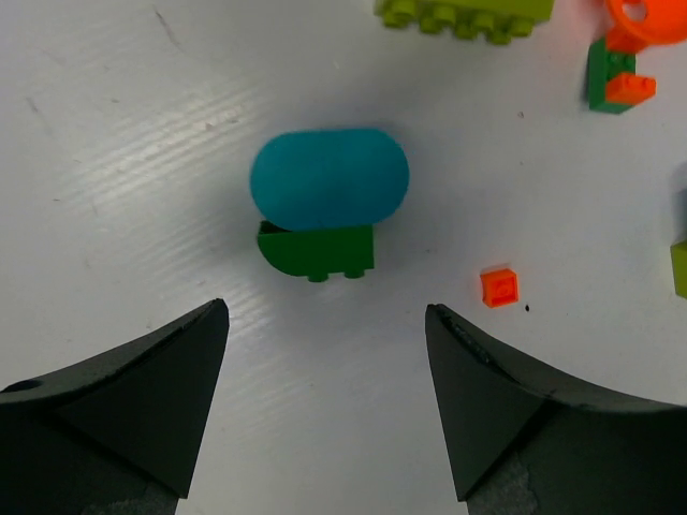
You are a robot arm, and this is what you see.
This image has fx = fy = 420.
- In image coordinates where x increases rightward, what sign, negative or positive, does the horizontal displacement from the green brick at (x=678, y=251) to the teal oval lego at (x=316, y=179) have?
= negative
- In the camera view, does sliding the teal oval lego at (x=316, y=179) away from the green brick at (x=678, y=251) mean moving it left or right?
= left
